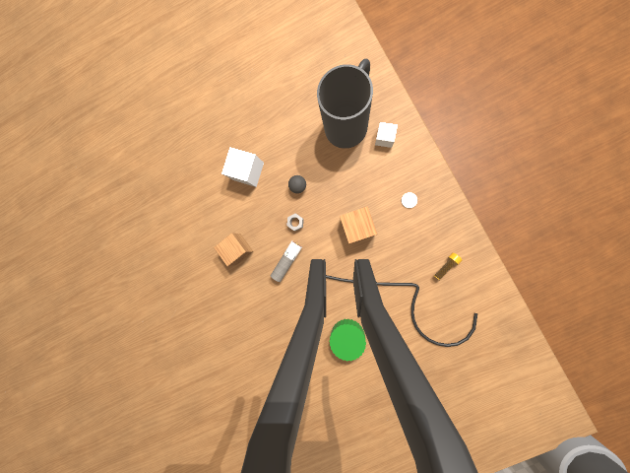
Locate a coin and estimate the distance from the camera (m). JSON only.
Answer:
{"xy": [409, 200], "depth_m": 0.460}

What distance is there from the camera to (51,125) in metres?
0.552

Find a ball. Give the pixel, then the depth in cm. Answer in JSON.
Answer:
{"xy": [296, 184], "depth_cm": 45.6}

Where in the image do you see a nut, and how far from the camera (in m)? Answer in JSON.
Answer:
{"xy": [290, 220], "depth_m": 0.476}

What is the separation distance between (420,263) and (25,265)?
0.752 m

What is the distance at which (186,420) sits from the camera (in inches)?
19.66

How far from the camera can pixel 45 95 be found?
0.556 meters

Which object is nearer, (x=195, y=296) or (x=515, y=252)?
(x=195, y=296)

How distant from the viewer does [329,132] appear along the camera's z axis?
435mm

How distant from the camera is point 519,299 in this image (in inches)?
17.19

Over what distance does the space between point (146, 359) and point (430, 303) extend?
1.692ft

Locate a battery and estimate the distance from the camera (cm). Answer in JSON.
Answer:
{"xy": [285, 261], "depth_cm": 46.4}

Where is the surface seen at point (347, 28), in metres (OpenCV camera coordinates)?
(0.057, -0.361, 0.483)

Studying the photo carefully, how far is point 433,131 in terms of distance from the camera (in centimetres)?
104.6

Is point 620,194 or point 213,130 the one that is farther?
point 620,194

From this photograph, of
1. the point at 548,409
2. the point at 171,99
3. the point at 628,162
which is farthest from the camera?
the point at 628,162

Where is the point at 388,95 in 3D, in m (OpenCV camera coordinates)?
(0.124, -0.239, 0.471)

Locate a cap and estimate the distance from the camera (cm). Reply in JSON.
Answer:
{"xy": [347, 340], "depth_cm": 43.6}

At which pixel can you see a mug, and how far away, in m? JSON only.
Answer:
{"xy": [346, 101], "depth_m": 0.457}

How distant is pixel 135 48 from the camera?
0.534 metres

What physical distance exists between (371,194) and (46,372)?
0.701 m

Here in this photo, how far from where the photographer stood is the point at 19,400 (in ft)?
1.783

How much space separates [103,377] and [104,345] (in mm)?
60
